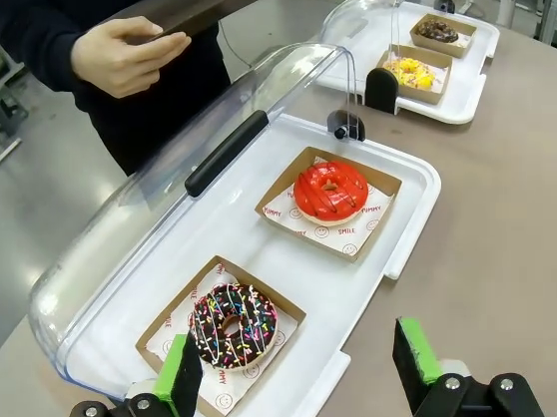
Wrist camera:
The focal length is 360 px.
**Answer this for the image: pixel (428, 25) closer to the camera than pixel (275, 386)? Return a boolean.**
false

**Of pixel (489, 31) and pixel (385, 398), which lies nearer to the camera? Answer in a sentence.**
Pixel (385, 398) sits closer.

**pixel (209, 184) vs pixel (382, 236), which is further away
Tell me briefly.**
Probably pixel (382, 236).

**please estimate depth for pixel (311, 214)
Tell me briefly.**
Depth: 433 mm.

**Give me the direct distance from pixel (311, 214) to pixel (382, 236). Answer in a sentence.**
I get 91 mm.

